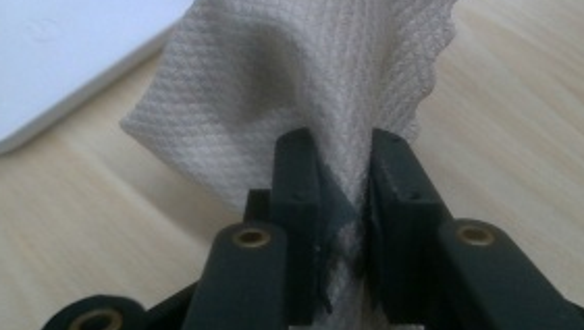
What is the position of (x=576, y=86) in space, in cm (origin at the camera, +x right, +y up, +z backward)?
(11.5, 3.2, -17.9)

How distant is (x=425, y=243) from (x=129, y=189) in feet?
0.357

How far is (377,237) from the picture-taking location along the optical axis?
0.082 metres

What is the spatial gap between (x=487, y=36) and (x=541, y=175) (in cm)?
6.2

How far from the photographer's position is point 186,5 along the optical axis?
0.162m

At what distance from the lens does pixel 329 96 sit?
0.086 meters

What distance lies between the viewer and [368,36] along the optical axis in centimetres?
8.9

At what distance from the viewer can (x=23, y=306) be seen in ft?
0.454

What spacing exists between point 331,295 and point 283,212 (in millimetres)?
22

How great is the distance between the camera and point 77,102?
154 mm

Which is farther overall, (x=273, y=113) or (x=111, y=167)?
(x=111, y=167)

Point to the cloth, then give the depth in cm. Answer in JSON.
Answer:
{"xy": [314, 63], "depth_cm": 8.5}

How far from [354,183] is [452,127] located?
95mm

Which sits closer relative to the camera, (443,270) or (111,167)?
(443,270)

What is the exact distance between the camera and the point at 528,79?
0.584 ft

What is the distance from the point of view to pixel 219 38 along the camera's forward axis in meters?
0.095

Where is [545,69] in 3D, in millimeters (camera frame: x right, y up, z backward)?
(104, 39, -180)

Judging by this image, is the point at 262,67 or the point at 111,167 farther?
the point at 111,167
